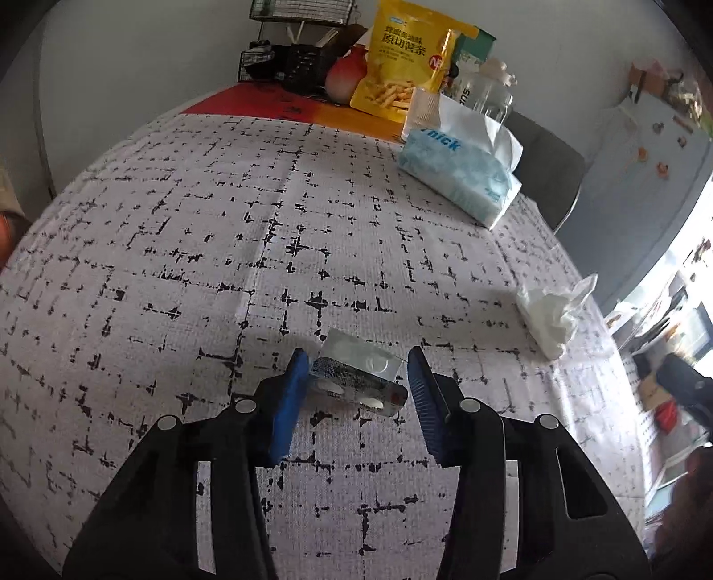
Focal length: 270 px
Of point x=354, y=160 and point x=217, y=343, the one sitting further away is point x=354, y=160.
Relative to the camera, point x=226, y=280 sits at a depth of 14.8 cm.
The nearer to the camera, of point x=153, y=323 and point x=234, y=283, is point x=153, y=323.
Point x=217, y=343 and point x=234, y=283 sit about 3.9 cm from each other.
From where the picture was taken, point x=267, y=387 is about 8.8 cm away.
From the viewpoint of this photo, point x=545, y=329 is 17.1 cm away.
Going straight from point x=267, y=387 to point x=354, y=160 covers 28.0 cm.
